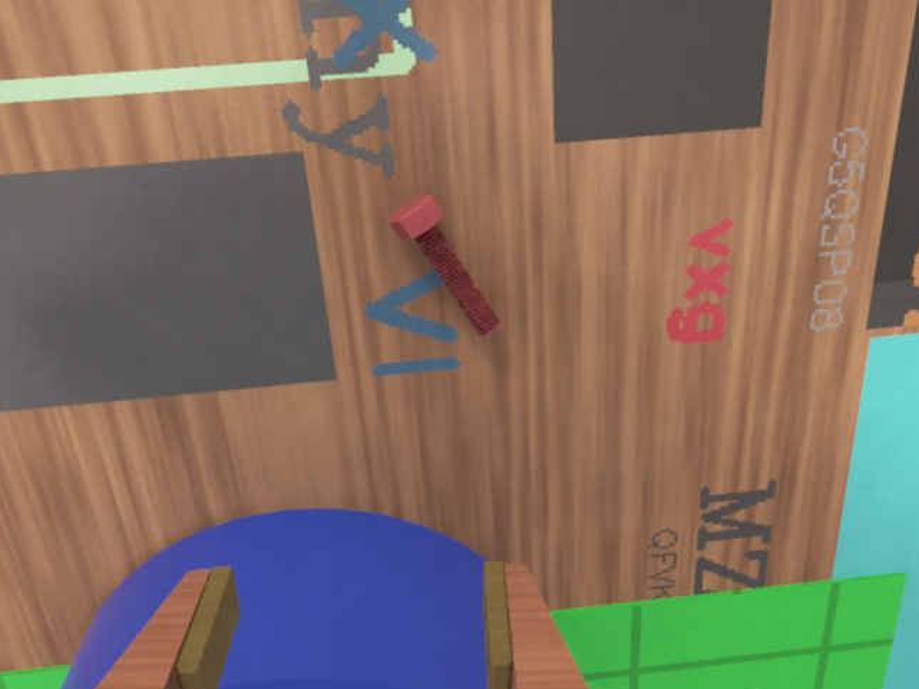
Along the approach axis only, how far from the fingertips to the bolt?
about 70 mm

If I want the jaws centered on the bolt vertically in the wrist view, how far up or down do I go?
up by 13 mm

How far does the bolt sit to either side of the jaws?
right by 10 mm

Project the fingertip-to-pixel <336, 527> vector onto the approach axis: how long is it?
about 63 mm

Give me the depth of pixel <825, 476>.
about 183 mm

